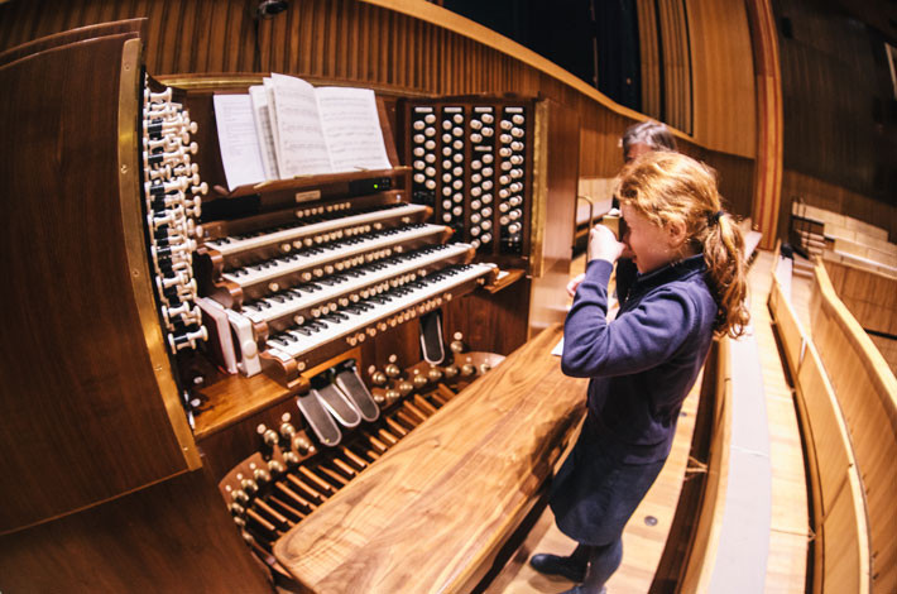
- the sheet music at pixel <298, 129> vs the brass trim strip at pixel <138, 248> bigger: The brass trim strip.
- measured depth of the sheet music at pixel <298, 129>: 1.9 m.
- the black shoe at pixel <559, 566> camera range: 1.8 m.
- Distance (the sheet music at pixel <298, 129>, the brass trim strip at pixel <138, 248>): 0.8 m.
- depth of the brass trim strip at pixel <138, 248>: 1.2 m.
